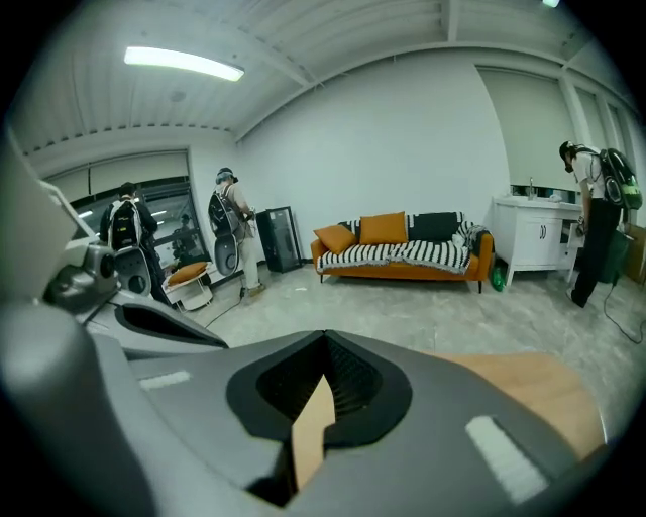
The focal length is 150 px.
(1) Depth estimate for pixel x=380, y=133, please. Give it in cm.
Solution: It's 138.0 cm away.
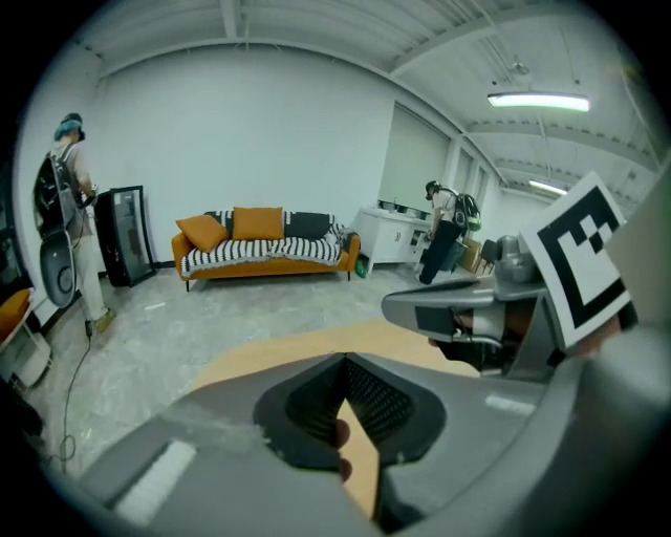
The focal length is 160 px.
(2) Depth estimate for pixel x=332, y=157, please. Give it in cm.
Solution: It's 157.5 cm away.
